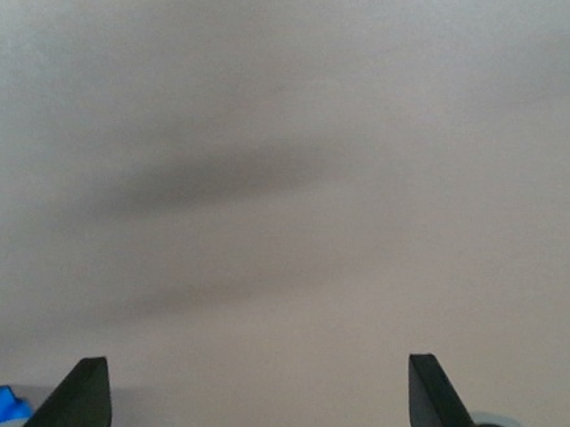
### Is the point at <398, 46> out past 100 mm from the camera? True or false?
True.

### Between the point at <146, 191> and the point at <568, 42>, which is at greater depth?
The point at <146, 191>.

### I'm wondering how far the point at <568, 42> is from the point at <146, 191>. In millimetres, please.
About 314 mm.

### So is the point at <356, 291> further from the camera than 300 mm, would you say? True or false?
True.

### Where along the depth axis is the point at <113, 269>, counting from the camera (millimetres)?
About 422 mm.

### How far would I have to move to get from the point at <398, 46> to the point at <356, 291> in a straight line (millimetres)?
About 196 mm.

